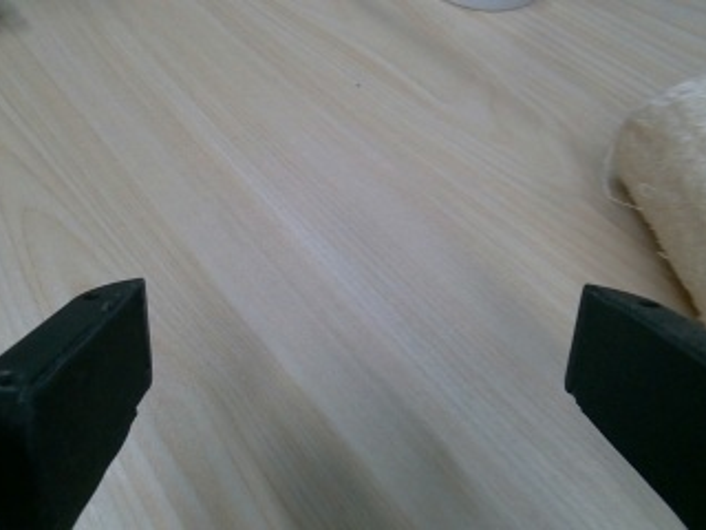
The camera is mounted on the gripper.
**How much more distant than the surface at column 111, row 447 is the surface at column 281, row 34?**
6 in

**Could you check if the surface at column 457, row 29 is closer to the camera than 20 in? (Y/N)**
Y

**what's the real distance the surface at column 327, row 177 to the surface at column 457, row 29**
4 in

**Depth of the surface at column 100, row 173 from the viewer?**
7 in

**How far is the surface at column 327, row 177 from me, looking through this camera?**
7 in

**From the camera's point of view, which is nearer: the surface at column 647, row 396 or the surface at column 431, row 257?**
the surface at column 647, row 396

